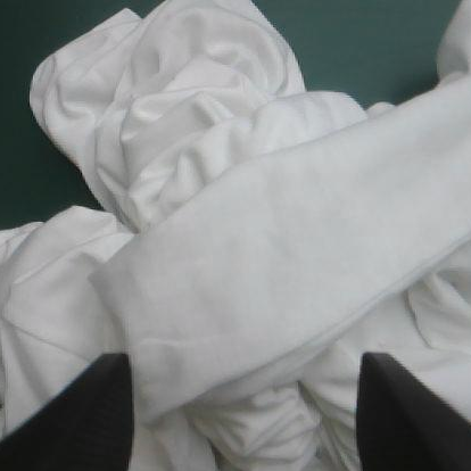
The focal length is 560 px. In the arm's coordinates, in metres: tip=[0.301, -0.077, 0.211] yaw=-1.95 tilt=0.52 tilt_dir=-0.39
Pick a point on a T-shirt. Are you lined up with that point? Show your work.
T-shirt: pixel (284, 250)
Going straight down, the gripper lands at: (249, 375)
Gap right in the picture ≈ 0.013 m
Gap up in the picture ≈ 0.038 m
Picture right, in the arm's axes = (cos(yaw), sin(yaw)) = (cos(-1.95), sin(-1.95)) = (-0.370, -0.929)
Picture up, in the arm's axes = (-sin(yaw), cos(yaw)) = (0.929, -0.370)
Move = gap right × picture right + gap up × picture up = 0.013 × (-0.370, -0.929) + 0.038 × (0.929, -0.370) = (0.030, -0.026) m
Goal = tip + move = (0.301, -0.077) + (0.030, -0.026) = (0.331, -0.103) m
Distance to move = √(0.030² + (-0.026)²) = 0.040 m
Lined up (within 0.02 m)? 0.040 ≥ 0.02, so no
